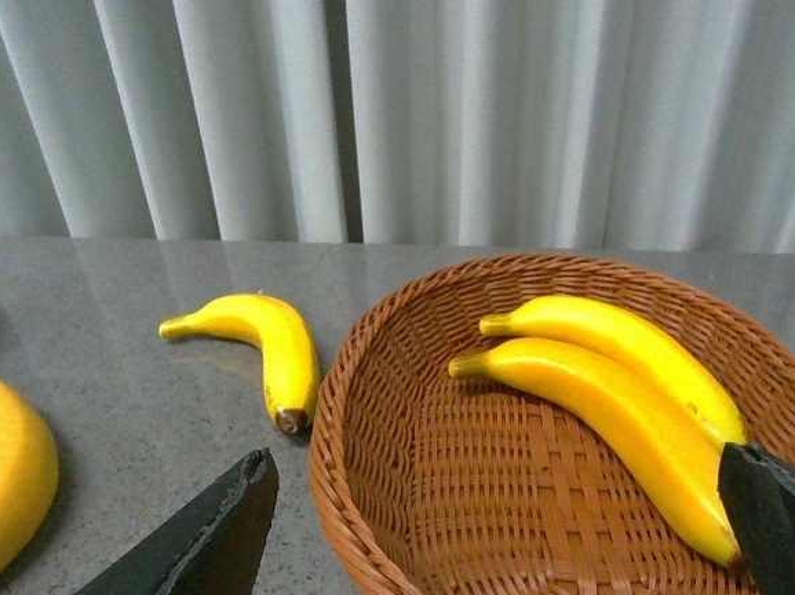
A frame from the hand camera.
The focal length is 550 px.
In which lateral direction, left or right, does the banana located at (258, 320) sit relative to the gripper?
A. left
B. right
A. left
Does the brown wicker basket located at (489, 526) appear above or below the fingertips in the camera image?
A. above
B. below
B. below
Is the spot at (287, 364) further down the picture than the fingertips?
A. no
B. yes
A. no
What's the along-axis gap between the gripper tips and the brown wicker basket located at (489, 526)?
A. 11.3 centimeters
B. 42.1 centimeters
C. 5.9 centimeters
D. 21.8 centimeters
A. 11.3 centimeters
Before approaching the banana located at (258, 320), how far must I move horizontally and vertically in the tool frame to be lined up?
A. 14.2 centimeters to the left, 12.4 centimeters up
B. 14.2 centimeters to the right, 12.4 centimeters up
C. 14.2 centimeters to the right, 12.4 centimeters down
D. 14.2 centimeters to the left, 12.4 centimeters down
D. 14.2 centimeters to the left, 12.4 centimeters down
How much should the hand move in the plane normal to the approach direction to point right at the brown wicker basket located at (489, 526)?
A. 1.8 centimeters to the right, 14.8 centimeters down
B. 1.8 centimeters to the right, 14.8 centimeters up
A. 1.8 centimeters to the right, 14.8 centimeters down
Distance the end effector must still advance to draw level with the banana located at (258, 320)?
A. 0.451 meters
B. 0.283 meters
B. 0.283 meters
